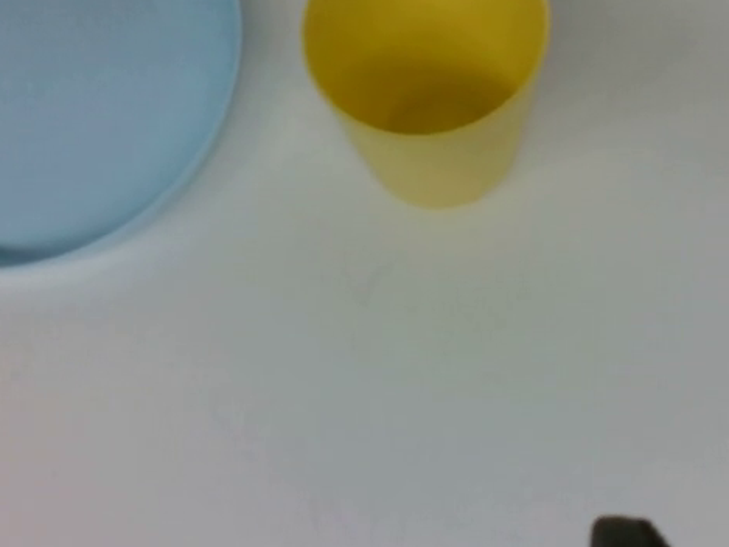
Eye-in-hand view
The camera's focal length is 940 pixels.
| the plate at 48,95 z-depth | 417 millimeters. |
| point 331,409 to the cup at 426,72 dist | 142 millimeters. |
